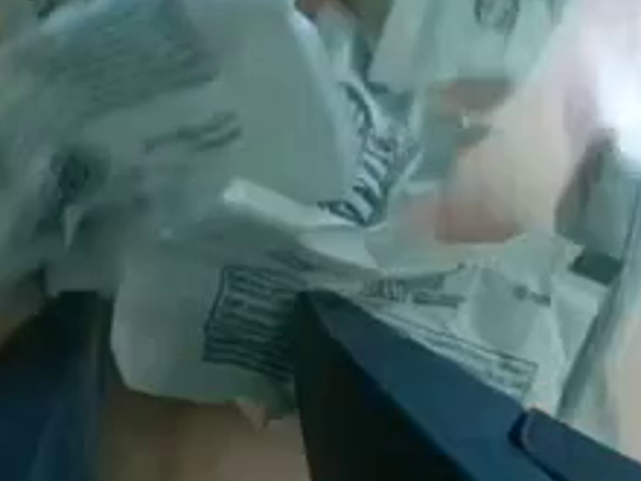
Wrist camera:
From the viewpoint of this photo, the crumpled sachets at (x=161, y=100) is 9.8 centimeters away.
The nearer to the camera, of the spot at (x=557, y=319) and the spot at (x=330, y=263), is the spot at (x=330, y=263).
The distance from the camera to the spot at (x=85, y=281) is 10.1 centimeters.
The spot at (x=587, y=45) is more remote from the camera than the spot at (x=365, y=360) by 7.4 centimeters.
As the crow flies, the crumpled sachets at (x=161, y=100) to the spot at (x=187, y=176) is 0.8 centimeters.
The spot at (x=310, y=167) sits 10.3 centimeters from the camera.
From the lens, the spot at (x=187, y=176) is about 9.9 centimeters away.
